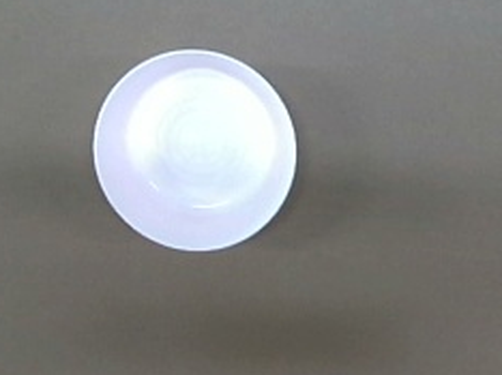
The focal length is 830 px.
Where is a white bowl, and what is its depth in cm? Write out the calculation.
Position in the image: (196, 146)
Edges: (195, 50), (195, 249)
Size in pixels = 249 - 50 = 199 px
True size ≈ 12.4 cm
Depth = focal length * true size / size in pixels = 830 * 12.4 / 199 = 51.7 cm
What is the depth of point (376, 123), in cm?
53.4
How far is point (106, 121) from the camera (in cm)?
50.6
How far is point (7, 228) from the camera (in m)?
0.552
